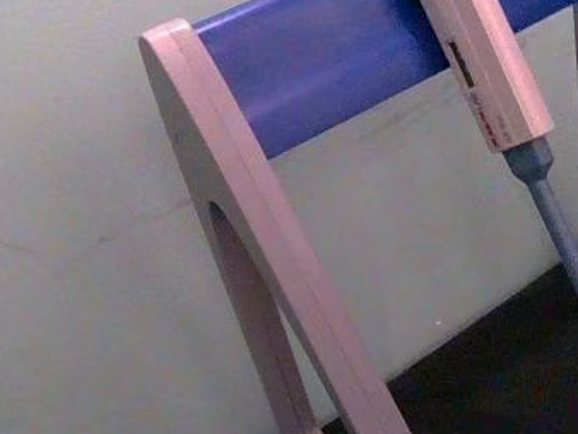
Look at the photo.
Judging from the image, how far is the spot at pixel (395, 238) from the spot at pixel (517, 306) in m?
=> 0.082 metres
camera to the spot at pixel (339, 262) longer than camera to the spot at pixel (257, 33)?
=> yes
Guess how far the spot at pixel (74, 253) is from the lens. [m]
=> 0.374 metres
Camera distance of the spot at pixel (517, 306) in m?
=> 0.416 metres
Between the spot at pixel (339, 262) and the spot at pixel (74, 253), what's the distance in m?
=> 0.160 metres
